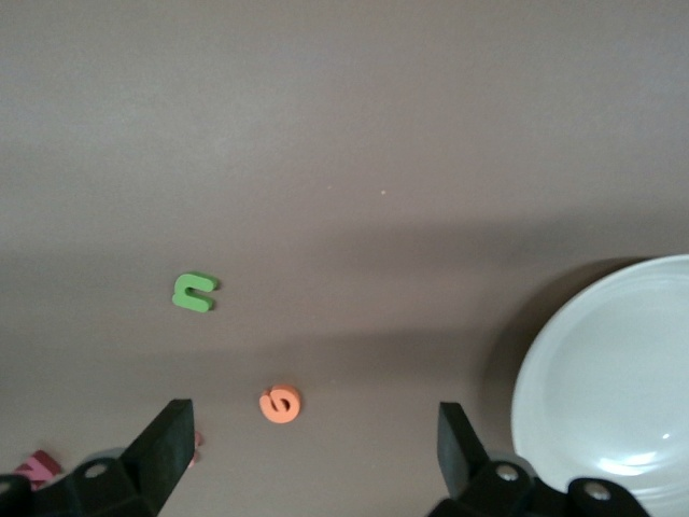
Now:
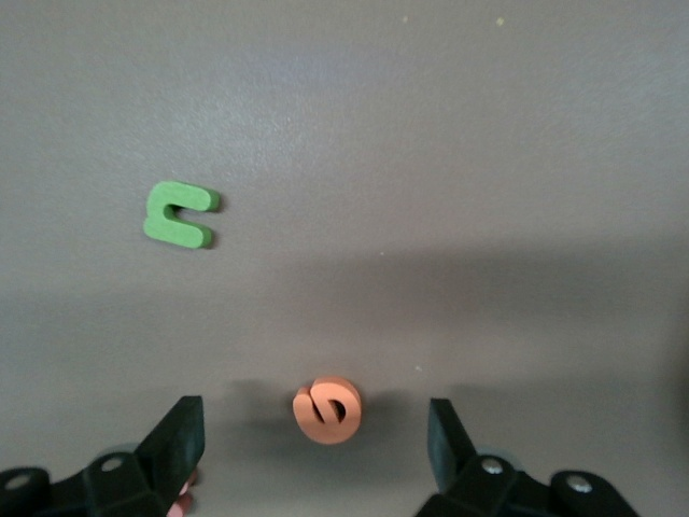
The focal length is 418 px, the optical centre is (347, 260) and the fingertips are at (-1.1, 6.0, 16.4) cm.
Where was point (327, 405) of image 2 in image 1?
[280, 401]
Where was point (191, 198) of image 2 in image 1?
[201, 284]
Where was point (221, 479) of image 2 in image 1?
[216, 442]
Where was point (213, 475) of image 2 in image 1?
[211, 440]
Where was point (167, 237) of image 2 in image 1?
[186, 305]
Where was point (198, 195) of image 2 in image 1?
[206, 283]
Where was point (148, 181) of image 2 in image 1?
[174, 270]
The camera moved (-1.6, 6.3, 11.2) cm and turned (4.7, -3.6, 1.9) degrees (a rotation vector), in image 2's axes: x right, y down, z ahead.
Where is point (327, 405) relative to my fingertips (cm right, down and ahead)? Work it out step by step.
In image 1: (280, 401)
Lens distortion: small
Corrected for the turn = (280, 401) rotated by (-4.7, 3.6, -1.9) degrees = (310, 441)
Shift in y = 441 - 405 = 36 px
Pixels from centre = 441 - 260 = 181 px
Depth = (focal length * move down - pixels from centre * move ahead) / shift = (418 * 6.3 - 181 * 11.2) / 36 = (2633.4 - 2027.2) / 36 = 606.2 / 36 = 16.8 cm
Right of the camera = (x - centre x) * depth / focal length = (327 - 347) * 16.8 / 418 = -0.8 cm
Down from the camera = (y - centre y) * depth / focal length = (405 - 260) * 16.8 / 418 = 5.8 cm
From the fingertips = (right, down, depth) - fingertips = (-0.8, 5.8, 16.8) - (-1.1, 6.0, 16.4) = (0.3, -0.2, 0.4) cm
Would closing now pinch that exact spot? yes
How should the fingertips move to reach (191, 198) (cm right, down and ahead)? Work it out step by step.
In image 1: (201, 284)
Lens distortion: small
Corrected for the turn = (201, 284) rotated by (-4.7, 3.6, -1.9) degrees = (230, 322)
Shift in y = 322 - 198 = 124 px
Pixels from centre = 322 - 260 = 62 px
Depth = (focal length * move down - pixels from centre * move ahead) / shift = (418 * 6.3 - 62 * 11.2) / 124 = (2633.4 - 694.4) / 124 = 1939 / 124 = 15.6 cm
Right of the camera = (x - centre x) * depth / focal length = (191 - 347) * 15.6 / 418 = -5.8 cm
Down from the camera = (y - centre y) * depth / focal length = (198 - 260) * 15.6 / 418 = -2.3 cm
From the fingertips = (right, down, depth) - fingertips = (-5.8, -2.3, 15.6) - (-1.1, 6.0, 16.4) = (-4.7, -8.3, -0.8) cm
Would closing now pinch that exact spot? no
